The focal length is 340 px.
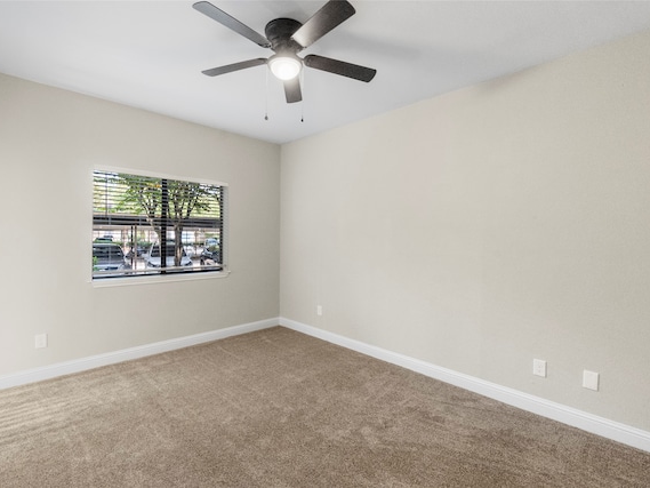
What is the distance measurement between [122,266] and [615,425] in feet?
13.8

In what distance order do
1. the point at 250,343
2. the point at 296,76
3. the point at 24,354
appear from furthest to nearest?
the point at 250,343 > the point at 24,354 > the point at 296,76

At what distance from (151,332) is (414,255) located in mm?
2835

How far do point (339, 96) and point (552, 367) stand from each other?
276 centimetres

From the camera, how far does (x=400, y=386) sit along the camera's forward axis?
9.54ft

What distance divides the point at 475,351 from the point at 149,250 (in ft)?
10.9

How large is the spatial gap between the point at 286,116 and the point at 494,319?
9.07 feet

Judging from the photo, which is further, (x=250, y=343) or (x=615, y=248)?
(x=250, y=343)

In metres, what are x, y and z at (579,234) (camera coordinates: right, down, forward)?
(1.74, -0.06, 2.37)

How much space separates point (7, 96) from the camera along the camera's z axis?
2642mm

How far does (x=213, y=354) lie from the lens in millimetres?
3519

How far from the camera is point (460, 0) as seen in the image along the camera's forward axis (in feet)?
6.04

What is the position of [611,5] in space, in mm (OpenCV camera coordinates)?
(1554, -1297, 1884)

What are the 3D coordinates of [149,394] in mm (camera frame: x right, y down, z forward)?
(-1408, 1205, 2635)

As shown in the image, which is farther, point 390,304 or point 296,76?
point 390,304

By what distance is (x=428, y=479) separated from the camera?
5.98 feet

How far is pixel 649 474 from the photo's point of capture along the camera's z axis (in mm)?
1927

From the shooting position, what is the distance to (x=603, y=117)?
2276 mm

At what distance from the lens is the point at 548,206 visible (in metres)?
2.50

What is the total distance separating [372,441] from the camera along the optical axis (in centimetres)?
213

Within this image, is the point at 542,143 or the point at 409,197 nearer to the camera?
the point at 542,143

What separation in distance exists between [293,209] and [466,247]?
2356mm

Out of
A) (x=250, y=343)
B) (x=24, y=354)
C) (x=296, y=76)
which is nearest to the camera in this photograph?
(x=296, y=76)
